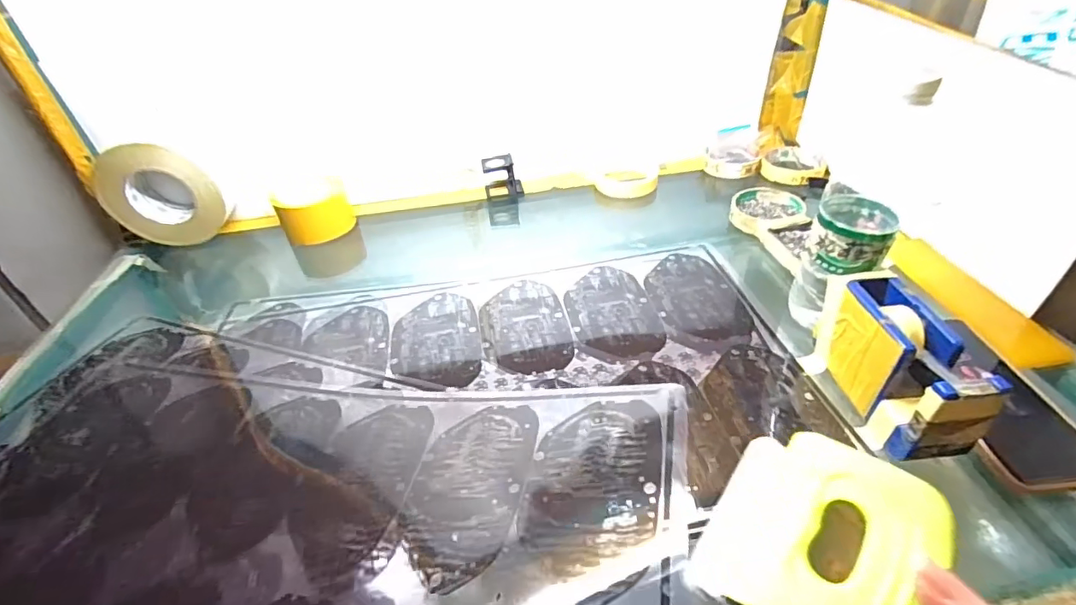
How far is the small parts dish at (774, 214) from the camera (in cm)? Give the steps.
Edges: (729, 221), (805, 202)
Physical size ≈ 9.7 cm
Apparent size = √((805 − 729)² + (221 − 202)²) = 78 px
Focal length ≈ 510 px
Depth = focal length × physical size / apparent size = 510 × 9.7 / 78 = 63.4 cm
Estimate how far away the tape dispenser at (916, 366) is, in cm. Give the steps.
Edges: (841, 279), (991, 426)
Physical size ≈ 15.9 cm
Apparent size = √((991 − 841)² + (426 − 279)²) = 210 px
Depth = focal length × physical size / apparent size = 510 × 15.9 / 210 = 38.6 cm
